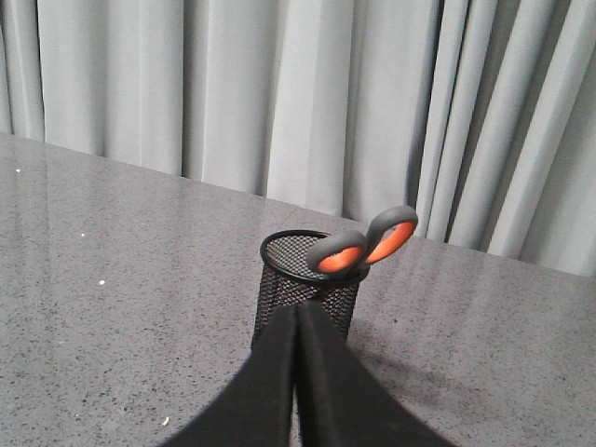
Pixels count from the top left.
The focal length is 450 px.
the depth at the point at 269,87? 74.0 cm
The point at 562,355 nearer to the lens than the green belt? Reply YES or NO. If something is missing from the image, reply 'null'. null
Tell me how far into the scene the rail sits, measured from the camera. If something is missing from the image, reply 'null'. null
